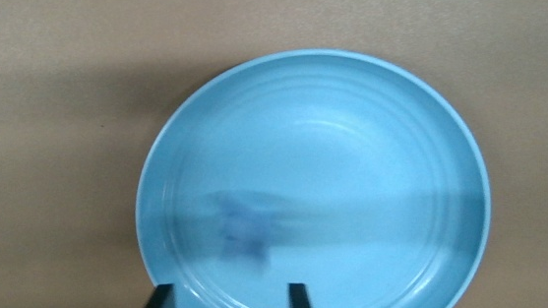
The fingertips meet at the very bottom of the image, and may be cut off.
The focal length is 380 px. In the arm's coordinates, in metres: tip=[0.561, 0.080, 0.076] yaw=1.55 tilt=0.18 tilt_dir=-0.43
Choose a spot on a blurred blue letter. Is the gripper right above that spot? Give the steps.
Blurred blue letter: pixel (245, 230)
Going straight down, the gripper lands at: (245, 225)
Gap right in the picture ≈ -0.001 m
Gap up in the picture ≈ -0.003 m
Picture right, in the arm's axes = (cos(yaw), sin(yaw)) = (cos(1.55), sin(1.55)) = (0.021, 1.000)
Picture up, in the arm's axes = (-sin(yaw), cos(yaw)) = (-1.000, 0.021)
Move = gap right × picture right + gap up × picture up = -0.001 × (0.021, 1.000) + (-0.003) × (-1.000, 0.021) = (0.003, -0.001) m
Target = tip + move = (0.561, 0.080) + (0.003, -0.001) = (0.564, 0.079) m
Length of the move = √(0.003² + (-0.001)²) = 0.003 m
Lined up (within 0.02 m)? 0.003 < 0.02, so yes
